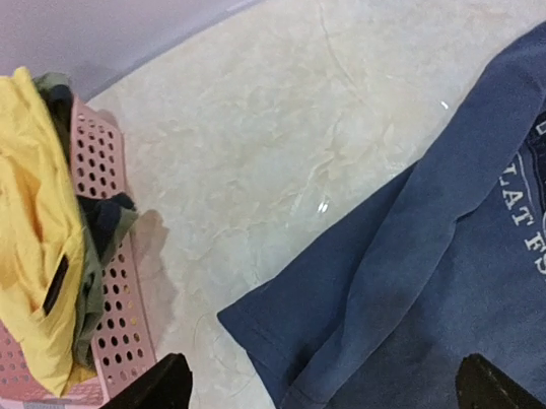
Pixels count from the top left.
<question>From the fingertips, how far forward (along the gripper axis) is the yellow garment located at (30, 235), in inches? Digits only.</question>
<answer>3.5</answer>
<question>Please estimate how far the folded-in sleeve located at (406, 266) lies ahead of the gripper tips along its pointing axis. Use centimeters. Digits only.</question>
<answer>14.3</answer>
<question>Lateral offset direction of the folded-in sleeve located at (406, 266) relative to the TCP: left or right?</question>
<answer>right</answer>
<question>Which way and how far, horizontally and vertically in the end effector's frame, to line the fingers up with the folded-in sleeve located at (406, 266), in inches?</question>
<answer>right by 2.4, down by 2.4</answer>
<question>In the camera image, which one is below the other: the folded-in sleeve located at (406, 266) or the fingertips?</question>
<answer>the fingertips</answer>
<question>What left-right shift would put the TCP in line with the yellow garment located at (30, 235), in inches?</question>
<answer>left by 7.9</answer>
